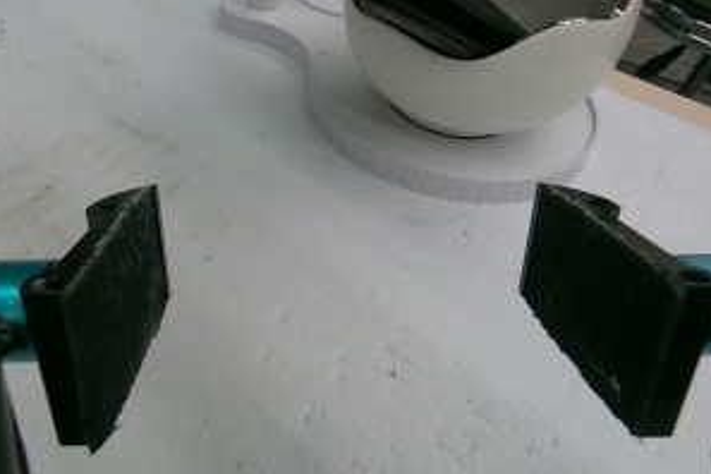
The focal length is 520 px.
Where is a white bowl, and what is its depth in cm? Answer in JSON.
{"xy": [491, 96], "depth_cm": 22.7}
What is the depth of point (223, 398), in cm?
18.4
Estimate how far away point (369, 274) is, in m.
0.226
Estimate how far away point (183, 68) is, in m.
0.317
